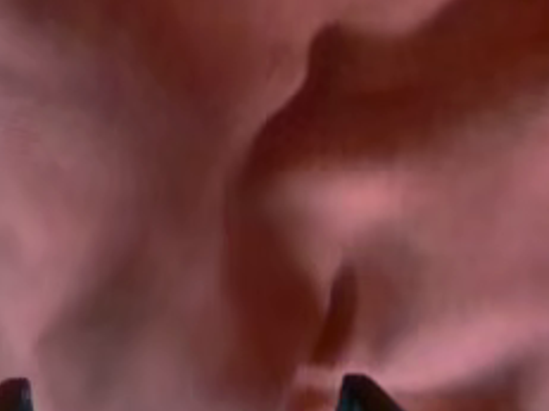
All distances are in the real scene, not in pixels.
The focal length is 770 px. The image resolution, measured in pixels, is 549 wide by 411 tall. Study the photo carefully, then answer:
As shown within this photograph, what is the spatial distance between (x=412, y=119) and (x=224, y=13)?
31mm

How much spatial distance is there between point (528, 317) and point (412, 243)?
23 mm

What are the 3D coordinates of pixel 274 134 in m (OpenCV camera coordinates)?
(0.000, -0.011, 0.115)

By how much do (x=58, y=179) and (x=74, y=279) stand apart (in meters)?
0.02

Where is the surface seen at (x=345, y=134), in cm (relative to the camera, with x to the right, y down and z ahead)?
(1.0, -1.1, 11.4)

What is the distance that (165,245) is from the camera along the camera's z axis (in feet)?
0.40

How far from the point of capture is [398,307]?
5.07 inches

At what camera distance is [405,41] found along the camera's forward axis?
4.27 inches

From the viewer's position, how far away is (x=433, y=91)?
111mm

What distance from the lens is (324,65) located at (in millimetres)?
110

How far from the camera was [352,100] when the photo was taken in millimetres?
112

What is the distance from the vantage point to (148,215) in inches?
4.73

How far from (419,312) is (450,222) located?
0.055 feet

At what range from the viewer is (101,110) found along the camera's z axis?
0.11 m

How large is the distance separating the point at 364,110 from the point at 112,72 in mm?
37

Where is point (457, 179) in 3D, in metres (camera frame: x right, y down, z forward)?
(0.027, -0.004, 0.117)

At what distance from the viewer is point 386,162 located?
0.12m

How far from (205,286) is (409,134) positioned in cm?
4.0
